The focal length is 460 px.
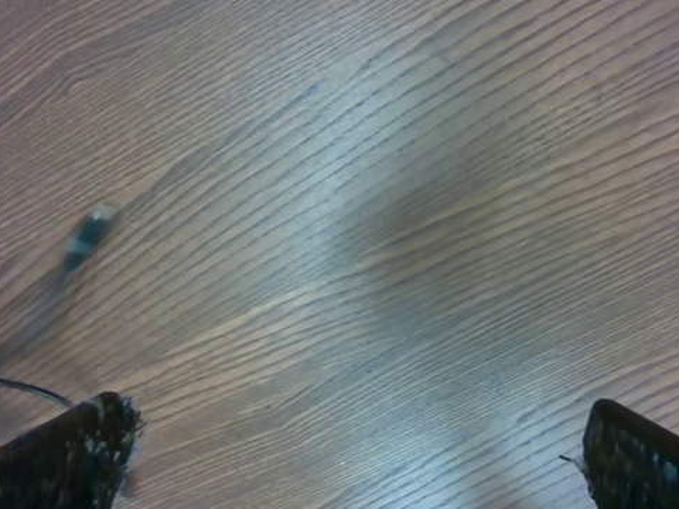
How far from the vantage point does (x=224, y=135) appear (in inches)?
12.88

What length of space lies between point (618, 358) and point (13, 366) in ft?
1.532

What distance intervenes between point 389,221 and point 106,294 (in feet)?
0.728

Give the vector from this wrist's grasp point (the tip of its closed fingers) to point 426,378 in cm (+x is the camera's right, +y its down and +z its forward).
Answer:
(6.1, 5.8, 24.7)

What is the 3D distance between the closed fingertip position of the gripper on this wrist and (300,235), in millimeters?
246

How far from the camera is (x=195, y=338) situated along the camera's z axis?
35.6 centimetres

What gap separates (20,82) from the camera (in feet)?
1.108

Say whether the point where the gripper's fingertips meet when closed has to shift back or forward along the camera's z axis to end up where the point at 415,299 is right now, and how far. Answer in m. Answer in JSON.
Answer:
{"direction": "forward", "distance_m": 0.237}

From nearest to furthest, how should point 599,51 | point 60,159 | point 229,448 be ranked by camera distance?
point 599,51 < point 60,159 < point 229,448

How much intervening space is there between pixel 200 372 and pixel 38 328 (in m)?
0.132

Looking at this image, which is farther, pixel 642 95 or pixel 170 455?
pixel 170 455

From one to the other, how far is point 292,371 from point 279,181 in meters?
0.143

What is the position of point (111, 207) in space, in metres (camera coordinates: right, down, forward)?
(-0.167, -0.035, 0.346)

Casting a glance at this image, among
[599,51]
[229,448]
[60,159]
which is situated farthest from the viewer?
[229,448]

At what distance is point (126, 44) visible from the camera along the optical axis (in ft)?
1.064

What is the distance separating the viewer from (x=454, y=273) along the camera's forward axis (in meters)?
0.326

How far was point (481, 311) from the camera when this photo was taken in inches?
12.93

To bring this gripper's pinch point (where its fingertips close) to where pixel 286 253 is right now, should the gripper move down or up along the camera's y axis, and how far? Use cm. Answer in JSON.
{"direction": "up", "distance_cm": 3.5}

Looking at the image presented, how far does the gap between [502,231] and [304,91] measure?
0.168 meters

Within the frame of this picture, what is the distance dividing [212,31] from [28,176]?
0.571 feet

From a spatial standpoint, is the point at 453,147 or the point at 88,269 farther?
the point at 88,269

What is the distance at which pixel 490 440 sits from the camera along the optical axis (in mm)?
345

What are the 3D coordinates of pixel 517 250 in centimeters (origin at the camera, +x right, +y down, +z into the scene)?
(12.6, -0.3, 31.8)

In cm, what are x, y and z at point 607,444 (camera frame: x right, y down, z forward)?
(5.2, 3.7, 8.5)

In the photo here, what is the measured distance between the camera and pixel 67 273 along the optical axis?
0.359 meters

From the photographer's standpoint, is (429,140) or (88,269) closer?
(429,140)

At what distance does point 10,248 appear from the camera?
0.361 metres
